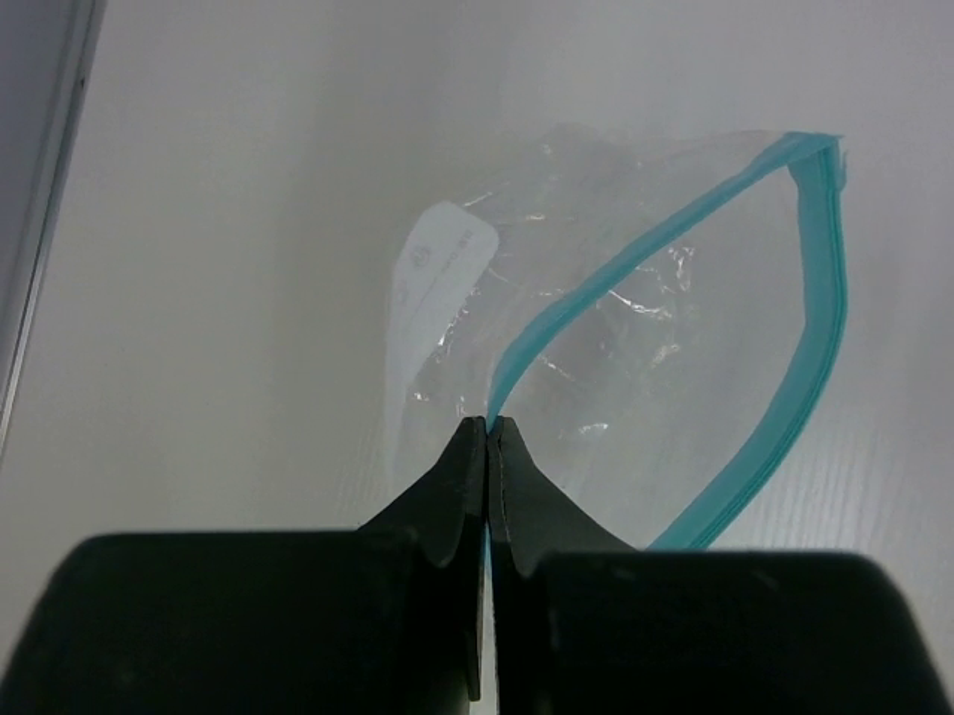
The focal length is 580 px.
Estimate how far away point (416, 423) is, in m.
0.320
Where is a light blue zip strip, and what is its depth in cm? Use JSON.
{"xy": [810, 155], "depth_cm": 28.8}
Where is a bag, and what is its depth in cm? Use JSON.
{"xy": [628, 298], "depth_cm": 30.0}
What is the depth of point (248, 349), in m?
0.342
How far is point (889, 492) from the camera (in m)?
0.275
